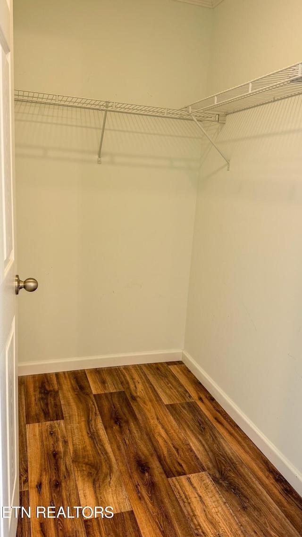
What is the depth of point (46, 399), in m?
2.352
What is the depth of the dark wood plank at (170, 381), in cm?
264.5
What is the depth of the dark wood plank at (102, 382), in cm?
262.7
